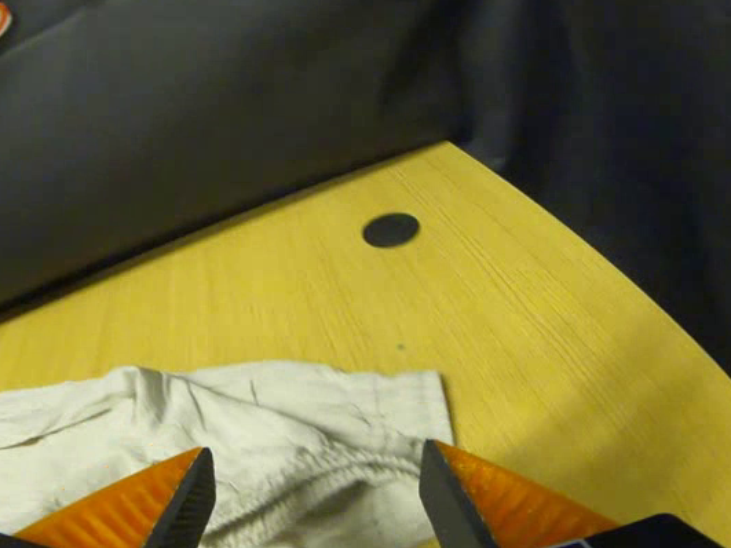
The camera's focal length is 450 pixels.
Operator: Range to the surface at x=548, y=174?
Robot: about 593 millimeters
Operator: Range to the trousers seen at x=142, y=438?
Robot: about 262 millimeters
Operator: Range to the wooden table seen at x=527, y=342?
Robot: about 290 millimeters
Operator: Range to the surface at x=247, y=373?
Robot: about 300 millimeters
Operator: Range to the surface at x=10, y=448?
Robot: about 261 millimeters
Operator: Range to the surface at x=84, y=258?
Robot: about 413 millimeters
